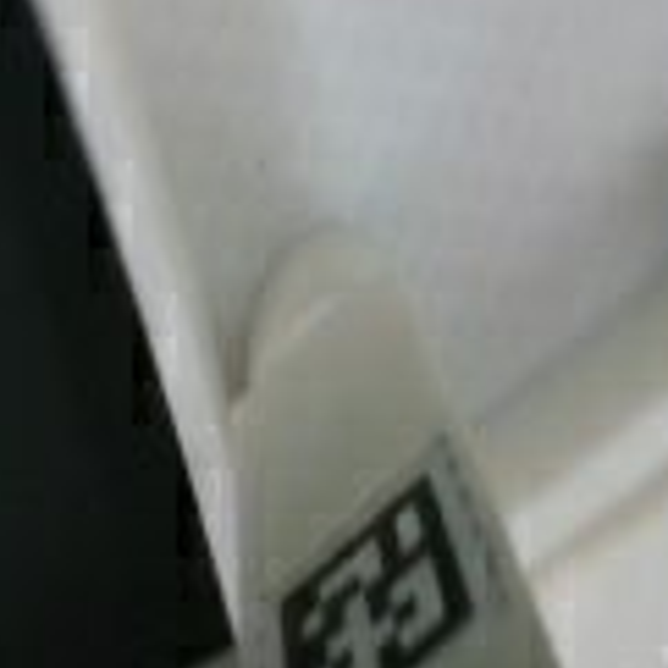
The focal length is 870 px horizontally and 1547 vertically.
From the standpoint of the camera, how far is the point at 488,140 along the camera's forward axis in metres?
0.171

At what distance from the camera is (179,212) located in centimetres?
16.4

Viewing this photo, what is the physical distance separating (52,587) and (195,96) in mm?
64

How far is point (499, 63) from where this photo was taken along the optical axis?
0.169 metres

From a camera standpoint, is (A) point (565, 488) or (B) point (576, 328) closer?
(A) point (565, 488)

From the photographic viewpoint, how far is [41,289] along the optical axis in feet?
0.542

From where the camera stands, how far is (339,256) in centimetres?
16.7

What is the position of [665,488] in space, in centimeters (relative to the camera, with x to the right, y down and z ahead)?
(5.2, 1.4, 13.8)

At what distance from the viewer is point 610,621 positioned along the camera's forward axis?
0.139m

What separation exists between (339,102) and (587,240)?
0.175 ft

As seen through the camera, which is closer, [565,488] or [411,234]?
[565,488]

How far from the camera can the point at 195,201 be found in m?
0.164

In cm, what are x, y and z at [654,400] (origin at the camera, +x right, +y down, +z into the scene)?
(5.1, 0.6, 14.0)

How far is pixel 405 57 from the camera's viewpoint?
0.166 m

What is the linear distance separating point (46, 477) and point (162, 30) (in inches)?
2.16

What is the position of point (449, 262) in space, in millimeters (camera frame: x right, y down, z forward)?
(23, -8, 174)

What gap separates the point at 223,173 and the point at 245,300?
0.047 feet

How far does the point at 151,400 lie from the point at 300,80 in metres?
0.046

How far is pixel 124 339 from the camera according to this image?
0.169 m

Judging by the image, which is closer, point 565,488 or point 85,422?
point 565,488

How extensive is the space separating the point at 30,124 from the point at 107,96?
44mm
